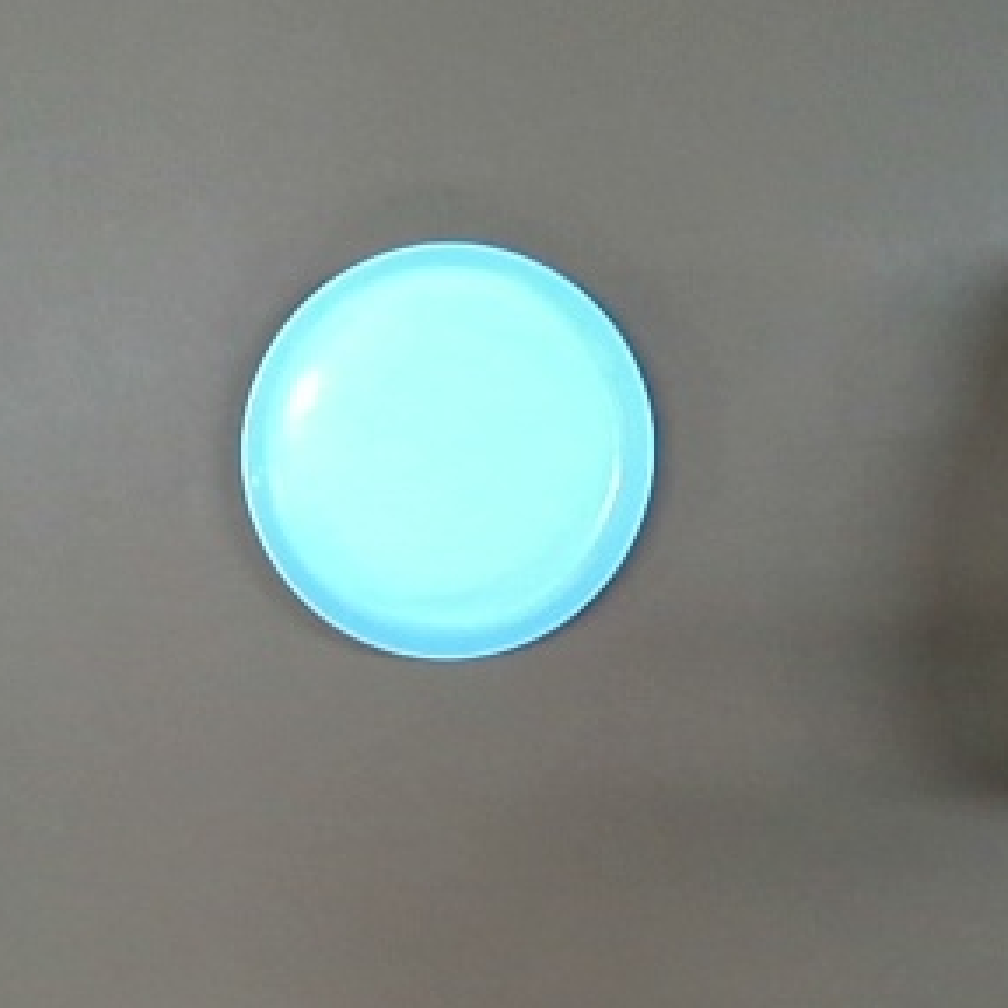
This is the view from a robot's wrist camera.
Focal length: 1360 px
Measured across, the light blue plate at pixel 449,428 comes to 186 mm.
